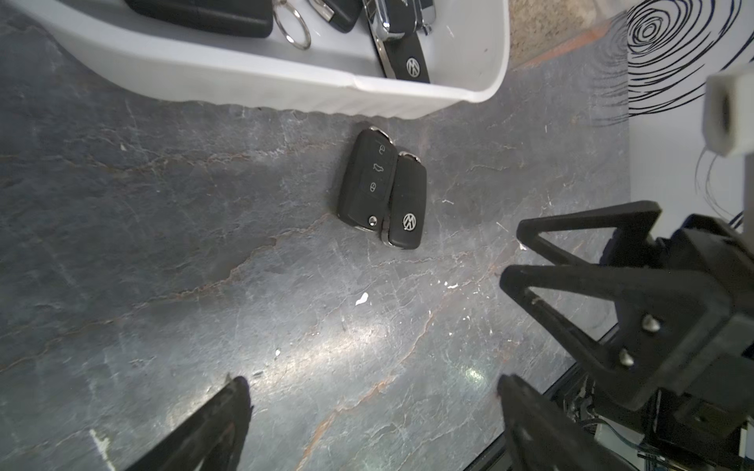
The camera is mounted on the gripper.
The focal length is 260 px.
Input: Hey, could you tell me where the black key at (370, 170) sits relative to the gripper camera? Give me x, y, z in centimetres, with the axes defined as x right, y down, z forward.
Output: (-0.2, -4.2, 17.8)
